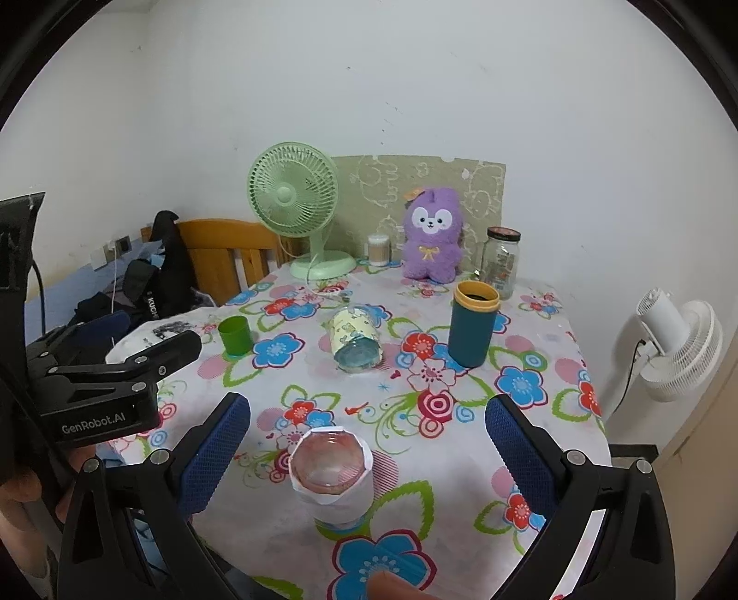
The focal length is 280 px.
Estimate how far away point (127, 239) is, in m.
1.015
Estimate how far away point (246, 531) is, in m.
0.187
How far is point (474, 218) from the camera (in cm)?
63.0
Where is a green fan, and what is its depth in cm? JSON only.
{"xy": [293, 180], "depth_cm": 51.8}
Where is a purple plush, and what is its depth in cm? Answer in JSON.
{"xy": [434, 219], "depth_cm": 59.5}
